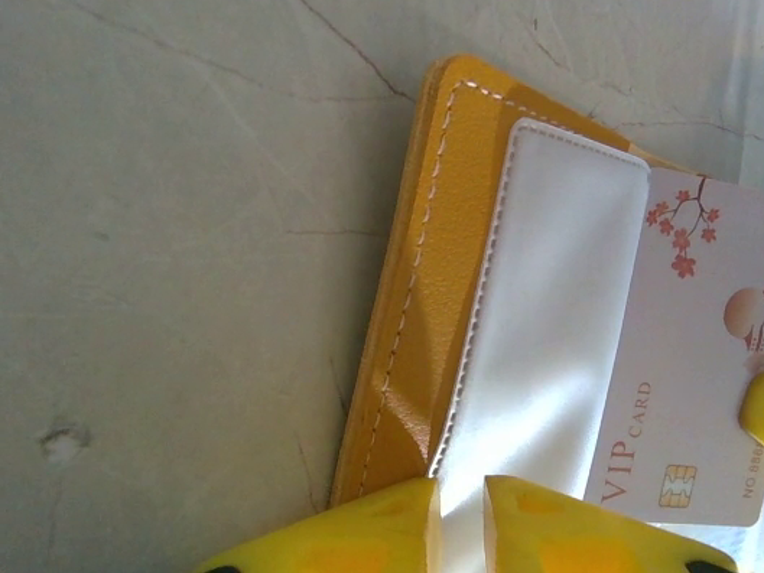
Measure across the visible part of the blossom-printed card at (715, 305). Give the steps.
True size ≈ 8.3 cm
Endpoints: (668, 521), (742, 187)
Apparent size = √((742 − 668)² + (521 − 187)²) = 342 px
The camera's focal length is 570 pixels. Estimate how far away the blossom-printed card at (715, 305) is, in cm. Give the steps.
Depth = focal length × true size / apparent size = 570 × 8.3 / 342 = 13.8 cm
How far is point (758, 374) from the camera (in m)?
0.142
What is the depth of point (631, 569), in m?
0.065
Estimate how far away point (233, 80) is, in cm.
6.0
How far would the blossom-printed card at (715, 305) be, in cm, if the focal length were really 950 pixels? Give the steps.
Depth = focal length × true size / apparent size = 950 × 8.3 / 342 = 23.1 cm
